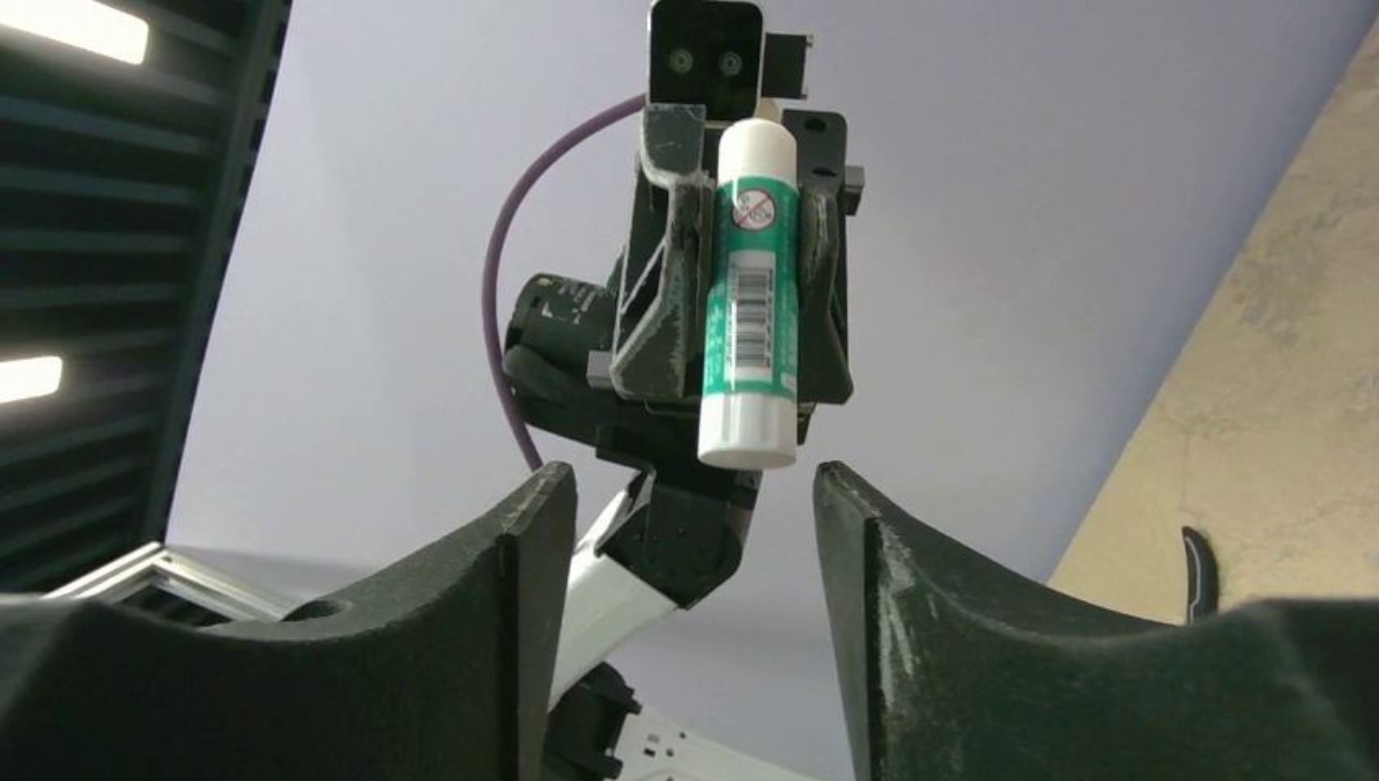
> Tell me how far into the scene the glue stick at (748, 402) sits, measured from the camera. Report lengths in centimeters.
It's roughly 14 centimeters from the lens.
> Give your best guess for how wide the glue stick at (748, 402) is. Report lengths in centimeters.
About 2 centimeters across.
> Estimate the actual length of the glue stick at (748, 402). Report lengths in centimeters.
I'd put the glue stick at (748, 402) at 8 centimeters.
